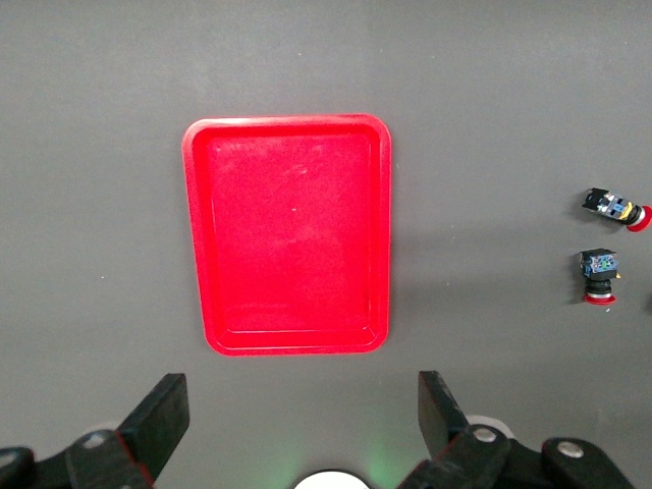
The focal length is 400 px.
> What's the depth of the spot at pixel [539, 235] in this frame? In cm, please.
56.2 cm.
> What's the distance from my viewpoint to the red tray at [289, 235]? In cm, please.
55.7 cm.
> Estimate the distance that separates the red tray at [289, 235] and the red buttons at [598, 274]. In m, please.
0.438 m.
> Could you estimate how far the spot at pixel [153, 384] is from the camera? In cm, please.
62.0 cm.
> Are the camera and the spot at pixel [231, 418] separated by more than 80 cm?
No.
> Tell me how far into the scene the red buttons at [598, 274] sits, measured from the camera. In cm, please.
55.0 cm.
